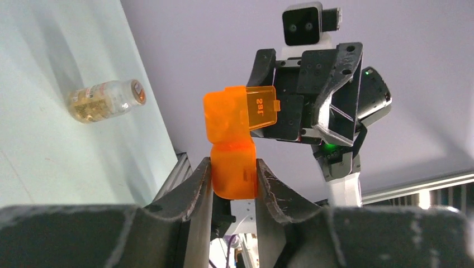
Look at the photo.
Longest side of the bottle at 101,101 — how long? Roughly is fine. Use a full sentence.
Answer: The real-world length of the bottle at 101,101 comes to approximately 104 millimeters.
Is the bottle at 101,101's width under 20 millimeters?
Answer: Nope
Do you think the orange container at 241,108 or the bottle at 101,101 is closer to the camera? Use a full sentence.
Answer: In the depth comparison of the orange container at 241,108 and the bottle at 101,101, the closer one is the orange container.
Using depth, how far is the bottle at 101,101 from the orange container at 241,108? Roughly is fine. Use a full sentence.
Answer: From the bottle at 101,101 to the orange container at 241,108 it is 288 millimeters.
